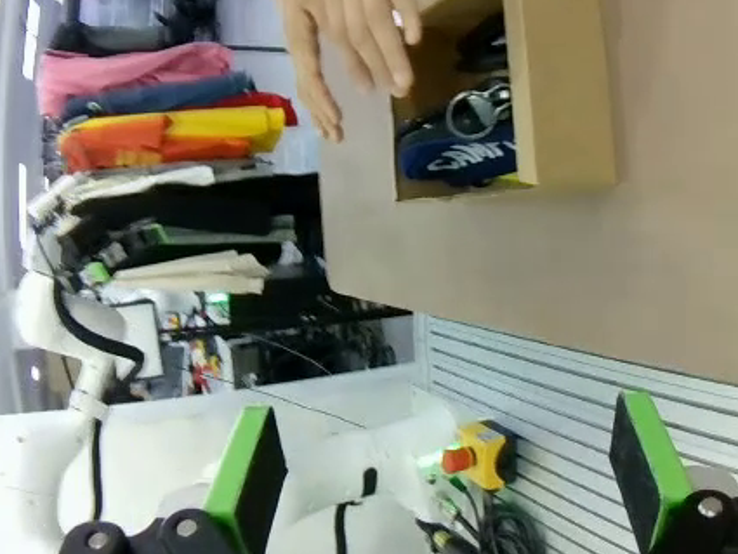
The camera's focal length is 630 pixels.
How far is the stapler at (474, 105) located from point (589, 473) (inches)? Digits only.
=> 19.5
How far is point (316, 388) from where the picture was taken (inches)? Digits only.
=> 83.6
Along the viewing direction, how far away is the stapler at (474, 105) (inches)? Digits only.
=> 18.3
